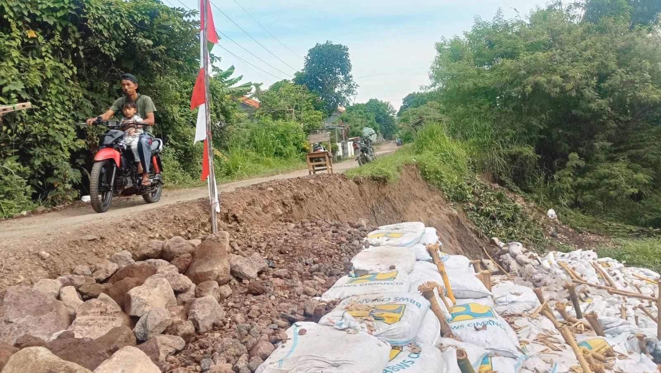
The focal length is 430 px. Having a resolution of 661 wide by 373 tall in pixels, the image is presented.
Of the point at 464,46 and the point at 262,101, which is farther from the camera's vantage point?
the point at 262,101

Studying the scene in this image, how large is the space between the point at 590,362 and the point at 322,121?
19.7m

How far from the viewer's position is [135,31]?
6902 mm

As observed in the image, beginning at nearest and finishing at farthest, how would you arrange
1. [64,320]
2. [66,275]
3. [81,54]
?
[64,320]
[66,275]
[81,54]

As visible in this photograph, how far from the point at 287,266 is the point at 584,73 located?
9934 millimetres

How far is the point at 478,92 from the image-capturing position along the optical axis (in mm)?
11695

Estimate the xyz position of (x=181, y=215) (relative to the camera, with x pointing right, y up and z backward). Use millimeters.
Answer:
(-1433, -281, -4145)

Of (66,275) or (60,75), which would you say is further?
(60,75)

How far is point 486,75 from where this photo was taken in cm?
1144

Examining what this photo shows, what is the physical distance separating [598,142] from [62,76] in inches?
461

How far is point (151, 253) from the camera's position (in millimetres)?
3449

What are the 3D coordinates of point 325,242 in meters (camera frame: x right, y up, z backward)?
(-0.05, -0.58, -4.43)

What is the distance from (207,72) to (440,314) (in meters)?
2.85

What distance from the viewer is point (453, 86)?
11727mm

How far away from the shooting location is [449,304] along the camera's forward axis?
3320 millimetres

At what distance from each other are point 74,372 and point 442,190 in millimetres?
8304

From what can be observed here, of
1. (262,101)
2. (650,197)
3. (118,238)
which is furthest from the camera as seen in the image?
(262,101)

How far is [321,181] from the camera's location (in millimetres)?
6648

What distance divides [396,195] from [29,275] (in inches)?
243

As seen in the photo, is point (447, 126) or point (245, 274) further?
point (447, 126)

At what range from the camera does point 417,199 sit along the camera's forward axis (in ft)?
28.1

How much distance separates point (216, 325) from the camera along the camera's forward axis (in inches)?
104

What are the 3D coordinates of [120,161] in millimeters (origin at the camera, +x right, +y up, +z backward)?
(-2298, 277, -4688)
